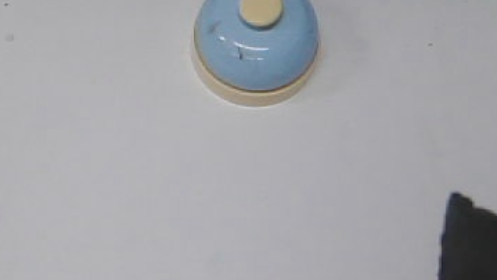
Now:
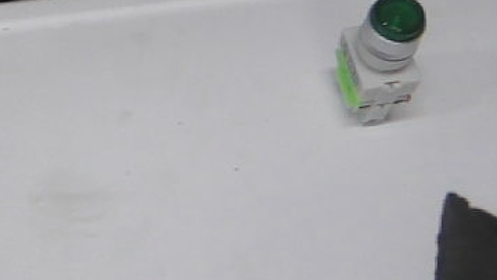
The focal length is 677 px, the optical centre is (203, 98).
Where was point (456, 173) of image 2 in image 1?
out of view
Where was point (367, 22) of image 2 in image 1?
out of view
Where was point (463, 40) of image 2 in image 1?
out of view
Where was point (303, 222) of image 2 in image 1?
out of view
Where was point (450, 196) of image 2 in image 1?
on the gripper
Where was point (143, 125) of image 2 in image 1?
out of view
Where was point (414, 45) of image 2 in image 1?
out of view
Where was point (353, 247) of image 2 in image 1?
out of view
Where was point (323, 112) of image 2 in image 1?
out of view
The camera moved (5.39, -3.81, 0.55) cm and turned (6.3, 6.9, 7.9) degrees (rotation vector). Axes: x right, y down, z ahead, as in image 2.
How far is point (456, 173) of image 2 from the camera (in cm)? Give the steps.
Same point in image 1: out of view, so can't triangulate
Depth by eye ≈ 35.7 cm
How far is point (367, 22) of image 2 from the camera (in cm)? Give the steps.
Same point in image 1: out of view, so can't triangulate
Depth by eye ≈ 31.5 cm
